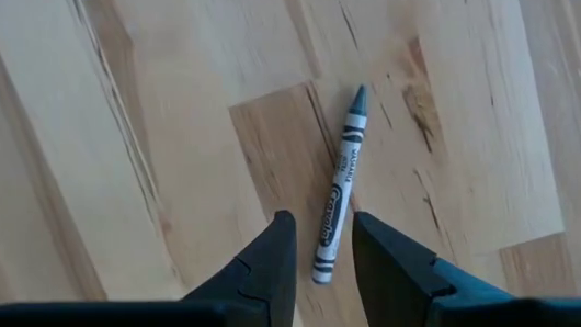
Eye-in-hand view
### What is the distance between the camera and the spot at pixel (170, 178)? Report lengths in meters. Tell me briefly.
Along the camera's viewing axis, the spot at pixel (170, 178) is 0.165 m out.

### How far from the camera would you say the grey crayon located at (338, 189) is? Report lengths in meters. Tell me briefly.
Measured from the camera, the grey crayon located at (338, 189) is 0.157 m away.

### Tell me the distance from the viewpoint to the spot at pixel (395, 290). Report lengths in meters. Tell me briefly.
From where the picture was taken, the spot at pixel (395, 290) is about 0.072 m away.

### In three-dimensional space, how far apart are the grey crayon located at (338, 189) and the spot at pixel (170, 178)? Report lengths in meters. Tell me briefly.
Straight-line distance, the grey crayon located at (338, 189) to the spot at pixel (170, 178): 0.077 m.

